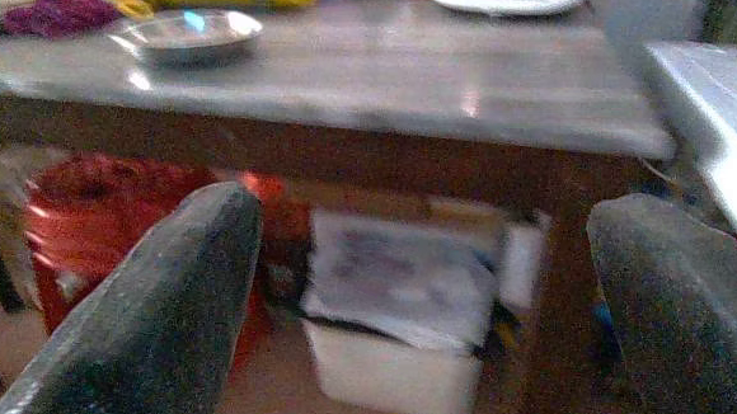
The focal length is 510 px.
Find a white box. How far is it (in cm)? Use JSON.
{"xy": [365, 370], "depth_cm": 94.8}
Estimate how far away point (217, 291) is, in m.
0.08
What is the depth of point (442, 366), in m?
0.88
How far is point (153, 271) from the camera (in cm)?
6.8
